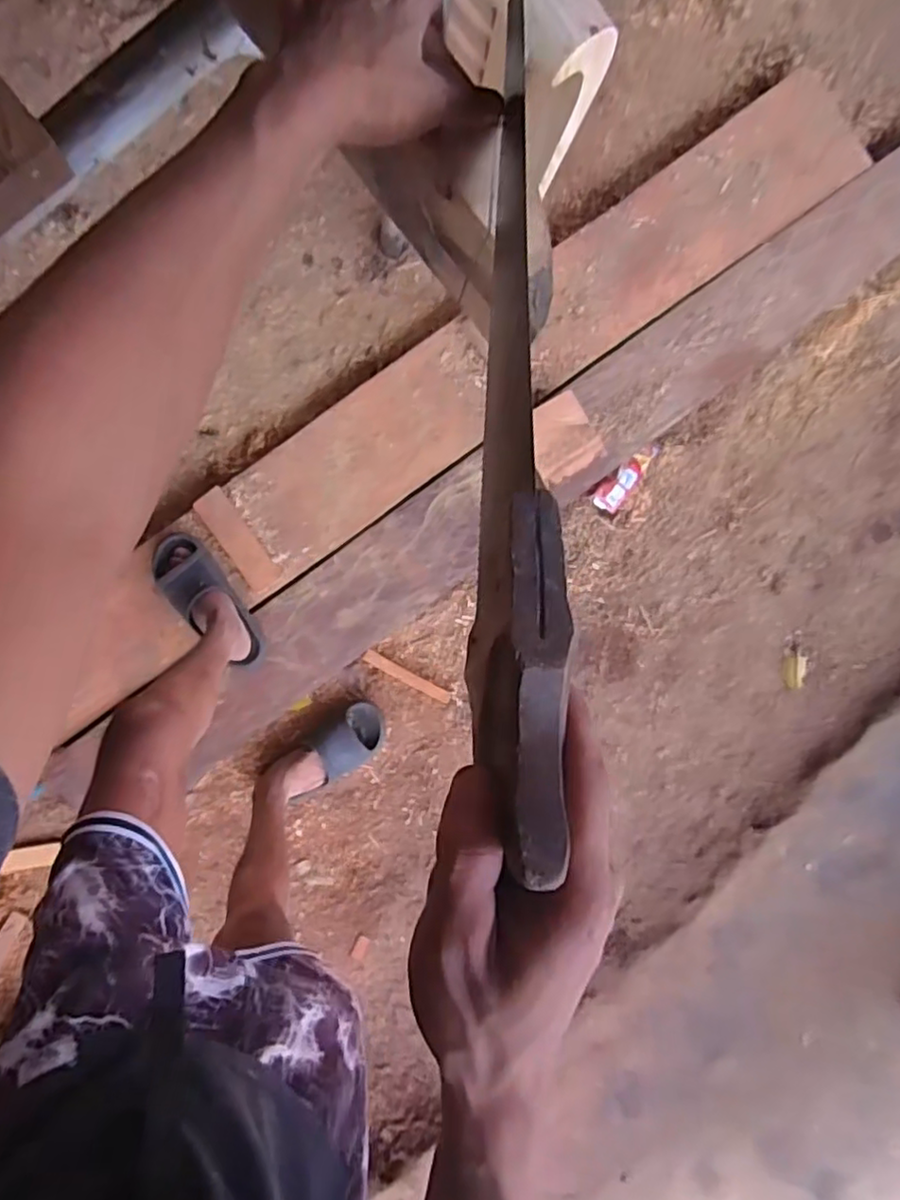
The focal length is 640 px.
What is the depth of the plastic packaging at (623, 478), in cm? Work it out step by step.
Edges: (654, 446), (604, 515)
Actual size: about 17.5 cm
Size in the image = sqrt((654 - 604)^2 + (515 - 446)^2) = 85 px
Depth = focal length * actual size / size in the image = 640 * 17.5 / 85 = 131.8 cm
